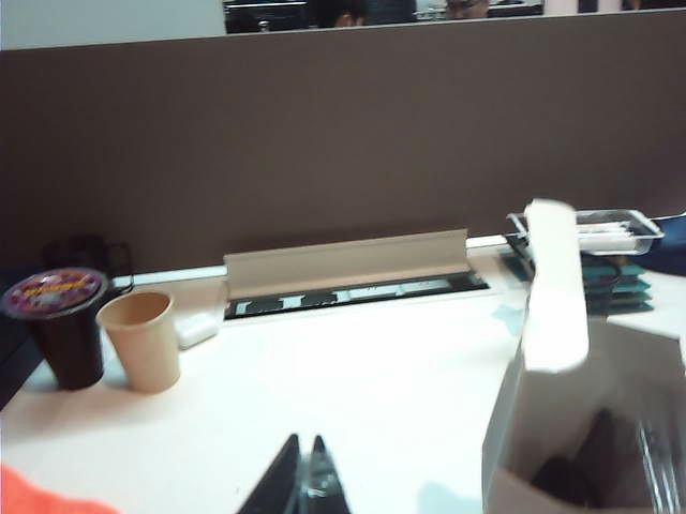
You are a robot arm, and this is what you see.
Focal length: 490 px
Query: Let me know the depth of pixel (165, 106). (Unit: centimetres) Format: JSON
Result: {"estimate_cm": 65.7}
Query: Distance from pixel (338, 338) to pixel (315, 223)? (Unit: centimetres) Format: JSON
Result: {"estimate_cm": 22.1}
Query: Along the viewing direction, how far away is pixel (114, 444)? (Unit: centimetres) Format: JSON
Result: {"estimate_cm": 47.0}
